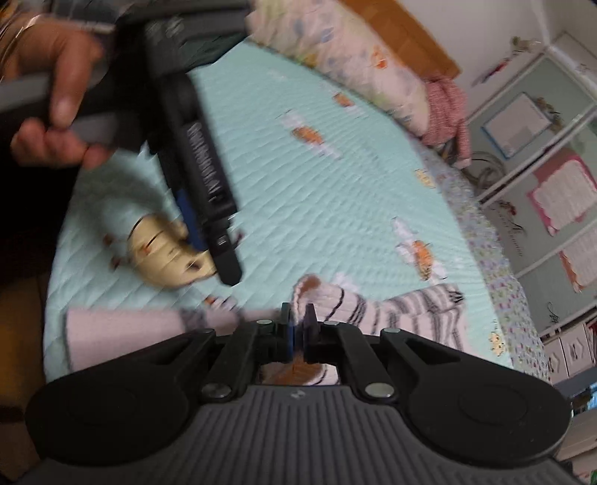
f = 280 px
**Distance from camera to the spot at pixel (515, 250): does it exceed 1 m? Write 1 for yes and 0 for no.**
1

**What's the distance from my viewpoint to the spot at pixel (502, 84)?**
173.6 cm.

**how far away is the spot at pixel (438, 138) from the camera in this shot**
121.6 cm.

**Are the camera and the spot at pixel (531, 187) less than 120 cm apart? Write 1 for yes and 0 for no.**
0

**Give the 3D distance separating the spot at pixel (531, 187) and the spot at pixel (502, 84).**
101.0 cm.

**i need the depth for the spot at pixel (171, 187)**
19.9 cm.

